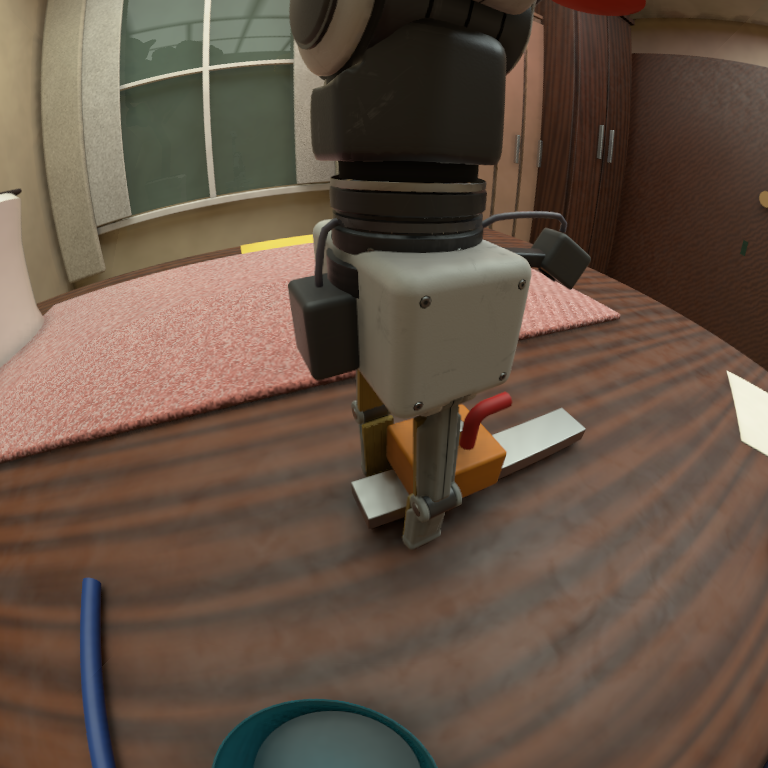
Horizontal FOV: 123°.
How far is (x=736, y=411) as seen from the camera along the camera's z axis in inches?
13.39

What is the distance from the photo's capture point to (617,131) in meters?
1.683

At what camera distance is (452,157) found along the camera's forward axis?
9.4 cm

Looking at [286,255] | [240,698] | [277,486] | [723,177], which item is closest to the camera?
[240,698]

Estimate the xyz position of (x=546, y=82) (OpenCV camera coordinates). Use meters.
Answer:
(1.076, -1.996, 1.588)

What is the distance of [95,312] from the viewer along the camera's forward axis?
1.901 feet

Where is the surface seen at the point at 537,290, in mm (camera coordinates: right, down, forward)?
(295, -180, 627)

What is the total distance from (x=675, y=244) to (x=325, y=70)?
2886 millimetres

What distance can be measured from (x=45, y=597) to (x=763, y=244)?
3.006 m

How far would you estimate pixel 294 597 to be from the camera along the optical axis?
19.9 cm

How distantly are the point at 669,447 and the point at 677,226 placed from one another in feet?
8.510

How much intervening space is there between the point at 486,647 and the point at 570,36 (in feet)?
9.120

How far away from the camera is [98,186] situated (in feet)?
4.721

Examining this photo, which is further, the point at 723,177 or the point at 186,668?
the point at 723,177

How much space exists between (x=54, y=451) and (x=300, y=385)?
1.030 feet

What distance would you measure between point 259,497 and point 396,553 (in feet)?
0.386

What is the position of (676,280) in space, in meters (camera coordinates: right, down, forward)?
(2.131, -0.754, 1.910)

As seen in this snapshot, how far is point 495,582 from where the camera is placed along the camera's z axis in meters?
0.207

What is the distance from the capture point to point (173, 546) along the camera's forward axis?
0.219 meters

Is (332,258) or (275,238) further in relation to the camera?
(275,238)

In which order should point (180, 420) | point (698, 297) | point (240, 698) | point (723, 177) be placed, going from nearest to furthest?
point (240, 698) < point (180, 420) < point (723, 177) < point (698, 297)

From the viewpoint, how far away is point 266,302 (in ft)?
1.831

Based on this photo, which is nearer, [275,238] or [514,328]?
[514,328]
